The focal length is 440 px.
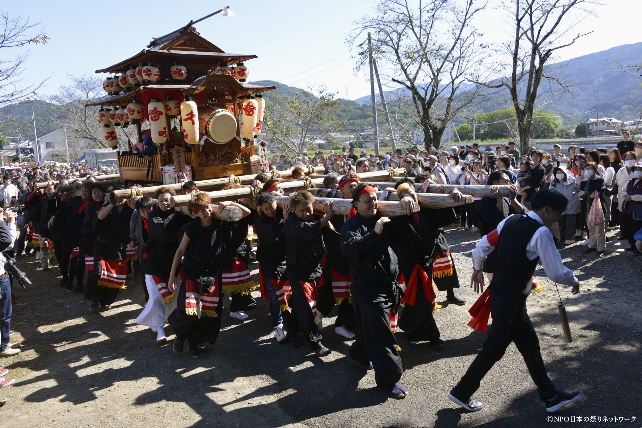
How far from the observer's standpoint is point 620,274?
6.34 meters

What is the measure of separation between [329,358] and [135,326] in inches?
119

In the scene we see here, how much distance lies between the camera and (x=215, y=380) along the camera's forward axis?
14.3 feet

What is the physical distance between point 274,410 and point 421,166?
26.1 ft

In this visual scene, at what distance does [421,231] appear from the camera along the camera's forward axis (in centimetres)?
464

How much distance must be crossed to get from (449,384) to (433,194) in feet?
5.63

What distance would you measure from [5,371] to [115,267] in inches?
81.5

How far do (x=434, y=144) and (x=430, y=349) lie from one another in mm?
12596

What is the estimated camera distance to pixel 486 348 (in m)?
3.33

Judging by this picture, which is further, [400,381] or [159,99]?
[159,99]

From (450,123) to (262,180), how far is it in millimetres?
15052

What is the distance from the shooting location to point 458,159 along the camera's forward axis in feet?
36.7

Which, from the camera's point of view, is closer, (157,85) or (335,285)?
(335,285)

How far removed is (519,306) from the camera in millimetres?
3244

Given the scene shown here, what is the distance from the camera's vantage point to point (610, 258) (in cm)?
707

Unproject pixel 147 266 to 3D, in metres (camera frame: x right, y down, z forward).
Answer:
(-2.15, 0.65, 5.40)

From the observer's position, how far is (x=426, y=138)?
16266mm

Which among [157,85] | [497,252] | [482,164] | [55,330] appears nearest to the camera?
[497,252]

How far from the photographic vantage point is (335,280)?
507 centimetres

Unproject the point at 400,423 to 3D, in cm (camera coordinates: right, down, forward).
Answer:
(63, 165, 344)

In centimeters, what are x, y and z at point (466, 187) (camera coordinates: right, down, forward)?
(146, -26, 436)

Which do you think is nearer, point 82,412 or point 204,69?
point 82,412

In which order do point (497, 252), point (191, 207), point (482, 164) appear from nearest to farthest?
point (497, 252)
point (191, 207)
point (482, 164)
